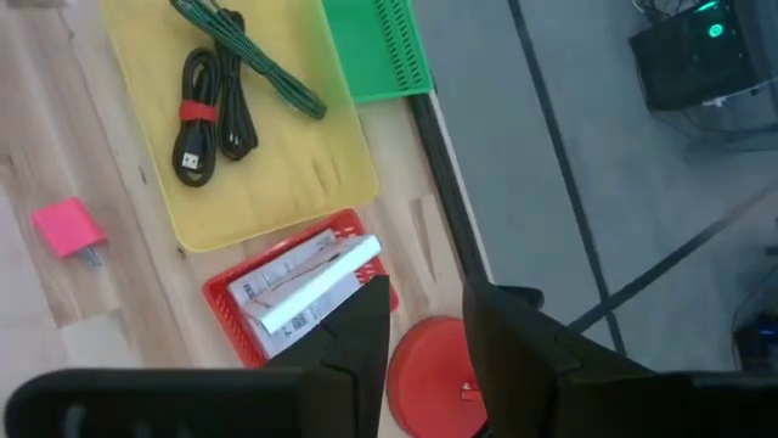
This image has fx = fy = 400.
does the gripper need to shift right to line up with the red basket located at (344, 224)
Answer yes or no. No.
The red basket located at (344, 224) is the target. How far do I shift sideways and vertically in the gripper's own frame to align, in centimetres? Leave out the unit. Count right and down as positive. [-6, 9]
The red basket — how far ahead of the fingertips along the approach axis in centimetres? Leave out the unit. 28
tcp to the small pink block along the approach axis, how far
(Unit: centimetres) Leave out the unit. 18
